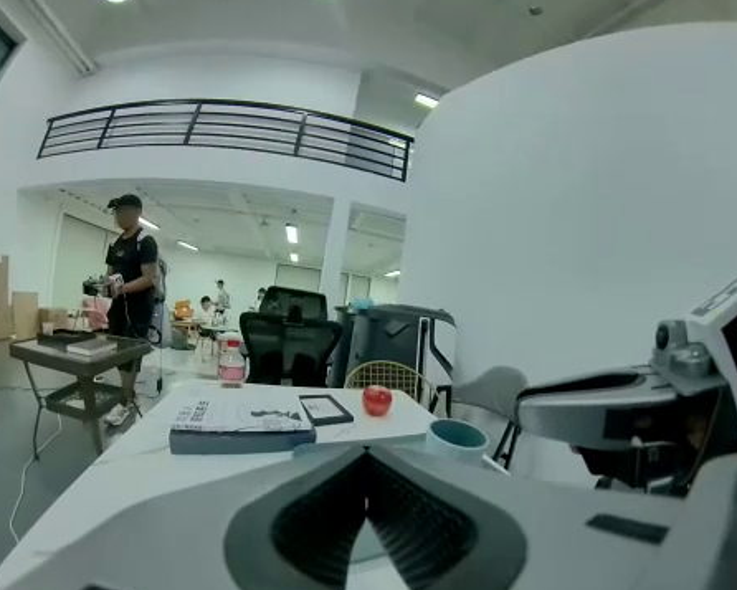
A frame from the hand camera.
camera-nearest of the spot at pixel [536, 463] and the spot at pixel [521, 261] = spot at pixel [536, 463]
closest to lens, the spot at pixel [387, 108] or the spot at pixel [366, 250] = spot at pixel [387, 108]
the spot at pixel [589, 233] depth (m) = 1.03
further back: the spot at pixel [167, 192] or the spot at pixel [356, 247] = spot at pixel [356, 247]
